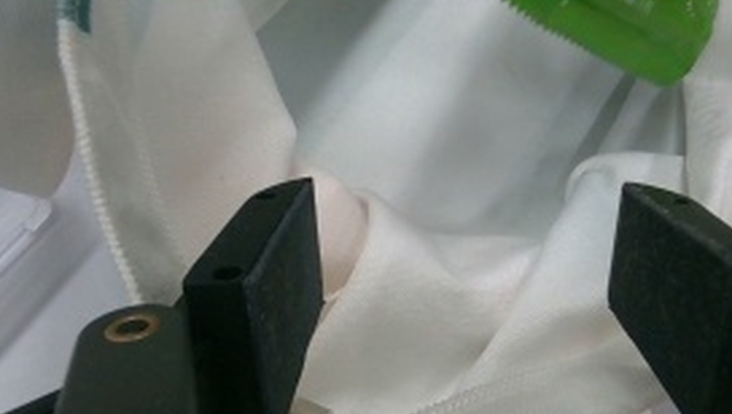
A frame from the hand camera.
Q1. What's the range from the camera to the surface at (283, 151)?
A1. 6.1 in

Q2. Check the photo: how much farther is the surface at (450, 90) than the surface at (246, 168)?
A2. 3.4 in

Q3. The surface at (574, 270) vs the surface at (141, 318), which is nearer the lens?
A3. the surface at (141, 318)

